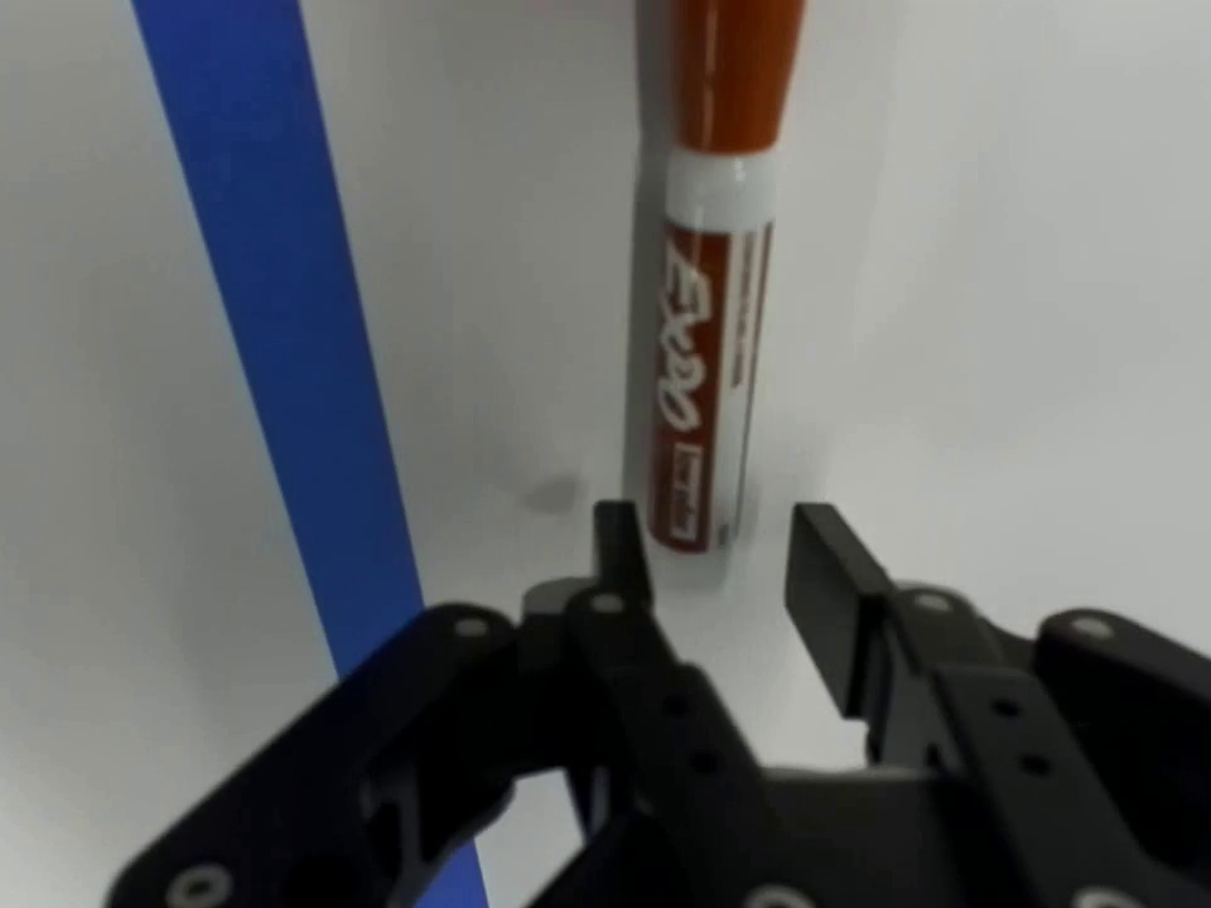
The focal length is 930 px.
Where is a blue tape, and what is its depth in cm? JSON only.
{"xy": [227, 46], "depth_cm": 14.0}
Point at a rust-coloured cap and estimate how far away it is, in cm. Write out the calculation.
Position in the image: (732, 46)
Opposite edges: (675, 76), (790, 76)
Span in the image = 790 - 675 = 115 px
True span ~ 1.6 cm
Distance = focal length * true span / span in the image = 930 * 1.6 / 115 = 12.9 cm
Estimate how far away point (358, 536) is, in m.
0.198
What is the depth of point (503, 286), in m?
0.164
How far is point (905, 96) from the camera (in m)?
0.146
